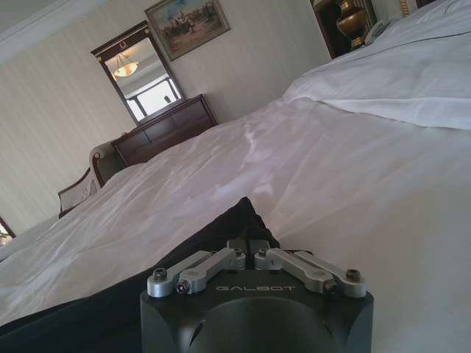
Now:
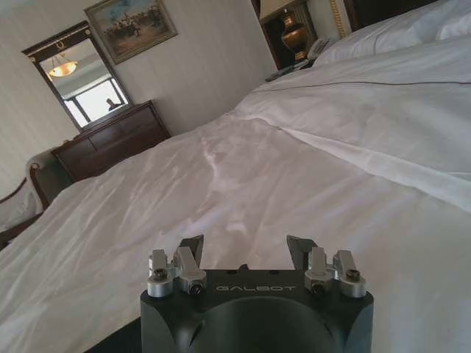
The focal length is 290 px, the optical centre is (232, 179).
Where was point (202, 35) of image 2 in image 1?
[255, 29]
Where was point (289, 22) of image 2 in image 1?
[346, 6]
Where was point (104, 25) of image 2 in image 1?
[162, 24]
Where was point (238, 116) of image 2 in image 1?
[284, 101]
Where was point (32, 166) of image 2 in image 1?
[94, 155]
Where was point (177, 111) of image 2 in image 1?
[228, 105]
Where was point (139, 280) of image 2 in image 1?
[160, 237]
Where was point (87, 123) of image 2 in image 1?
[144, 117]
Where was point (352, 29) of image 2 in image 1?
[419, 6]
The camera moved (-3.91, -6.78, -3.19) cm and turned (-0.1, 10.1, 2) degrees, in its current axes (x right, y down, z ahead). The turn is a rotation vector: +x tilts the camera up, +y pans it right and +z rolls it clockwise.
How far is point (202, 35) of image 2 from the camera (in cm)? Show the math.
Same point in image 1: (255, 29)
Lens distortion: small
Corrected for the turn = (255, 29) rotated by (0.1, -10.1, -2) degrees = (198, 28)
Parallax in y = 28 - 35 = -7 px, too small to triangulate
Depth by eye: about 335.9 cm
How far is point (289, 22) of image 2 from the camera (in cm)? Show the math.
Same point in image 1: (346, 6)
Lens distortion: small
Corrected for the turn = (346, 6) rotated by (0.1, -10.1, -2) degrees = (285, 11)
Parallax in y = 11 - 22 = -11 px
Pixels from centre = 11 - 179 = -168 px
Depth = (focal length * move down - pixels from centre * move ahead) / parallax = (290 * (-6.78) - (-168) * (-3.19)) / (-11) = (-1966.2 - 535.92) / (-11) = -2502.12 / (-11) = 227.5 cm
